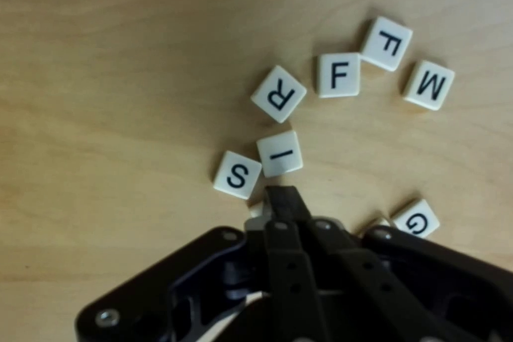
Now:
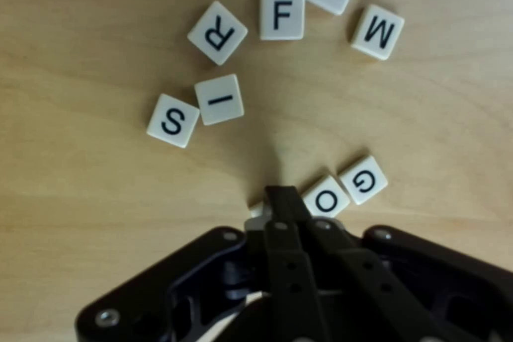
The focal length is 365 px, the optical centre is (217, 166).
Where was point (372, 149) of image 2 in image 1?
[423, 193]
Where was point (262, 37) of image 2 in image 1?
[321, 96]
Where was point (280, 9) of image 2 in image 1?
[337, 70]
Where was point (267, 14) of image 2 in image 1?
[325, 75]
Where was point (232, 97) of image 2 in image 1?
[293, 151]
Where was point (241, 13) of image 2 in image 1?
[301, 75]
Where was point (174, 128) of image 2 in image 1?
[238, 181]
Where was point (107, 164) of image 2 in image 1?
[175, 216]
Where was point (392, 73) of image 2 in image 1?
[442, 121]
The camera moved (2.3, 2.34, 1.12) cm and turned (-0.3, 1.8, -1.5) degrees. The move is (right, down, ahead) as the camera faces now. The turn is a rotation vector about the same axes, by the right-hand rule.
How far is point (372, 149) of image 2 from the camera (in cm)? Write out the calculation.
Same point in image 1: (423, 193)
Lens distortion: small
Without the rotation = (423, 193) rotated by (0.3, -1.8, 1.5) degrees = (407, 196)
Disparity in y = 196 − 149 = 47 px
Pixels from centre = 196 − 166 = 30 px
Depth = (focal length × move down − pixels from centre × move ahead) ÷ disparity = (365 × 2.34 − 30 × 1.12) ÷ 47 = (854.1 − 33.6) ÷ 47 = 820.5 ÷ 47 = 17.5 cm
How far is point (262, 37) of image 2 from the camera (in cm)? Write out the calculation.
Same point in image 1: (321, 96)
Lens distortion: small
Without the rotation = (321, 96) rotated by (0.3, -1.8, 1.5) degrees = (311, 97)
Disparity in y = 97 − 37 = 60 px
Pixels from centre = 97 − 166 = -69 px
Depth = (focal length × move down − pixels from centre × move ahead) ÷ disparity = (365 × 2.34 − (-69) × 1.12) ÷ 60 = (854.1 − (-77.28)) ÷ 60 = 931.38 ÷ 60 = 15.5 cm
